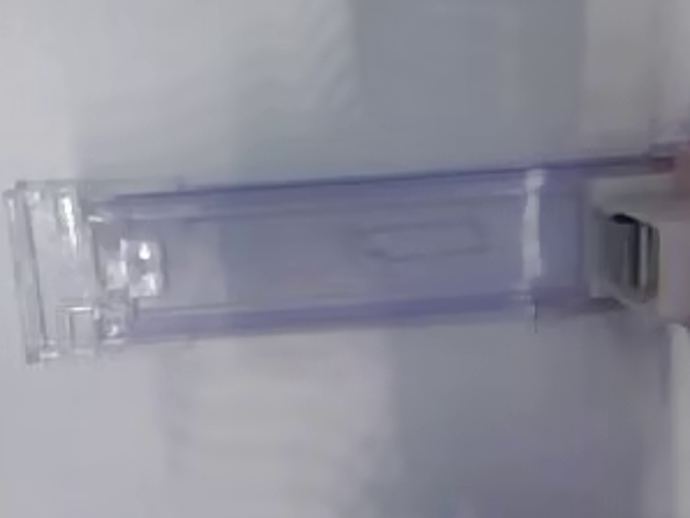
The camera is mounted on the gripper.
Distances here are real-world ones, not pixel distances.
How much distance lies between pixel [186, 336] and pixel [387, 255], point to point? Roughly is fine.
5 cm
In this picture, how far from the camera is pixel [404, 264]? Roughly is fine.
26 cm
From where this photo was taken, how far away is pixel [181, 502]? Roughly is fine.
27 cm
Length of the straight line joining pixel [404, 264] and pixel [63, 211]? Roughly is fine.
8 cm
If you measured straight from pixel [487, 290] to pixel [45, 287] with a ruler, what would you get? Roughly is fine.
10 cm
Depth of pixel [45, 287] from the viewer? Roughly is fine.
25 cm
